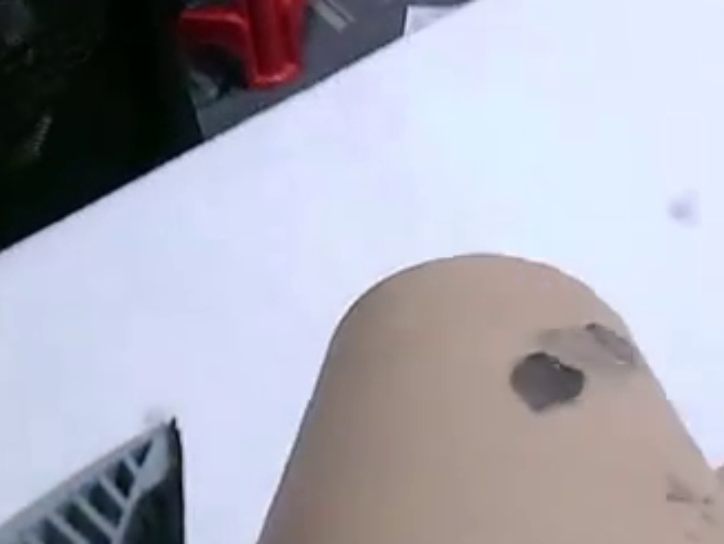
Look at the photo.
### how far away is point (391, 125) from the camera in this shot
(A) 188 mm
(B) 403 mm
B

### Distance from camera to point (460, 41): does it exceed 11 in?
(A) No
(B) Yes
B

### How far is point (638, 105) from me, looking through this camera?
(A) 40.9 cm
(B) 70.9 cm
A

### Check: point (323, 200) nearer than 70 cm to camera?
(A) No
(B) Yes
B

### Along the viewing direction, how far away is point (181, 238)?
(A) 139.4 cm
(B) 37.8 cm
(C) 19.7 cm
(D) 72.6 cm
B

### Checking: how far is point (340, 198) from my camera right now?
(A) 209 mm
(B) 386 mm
B

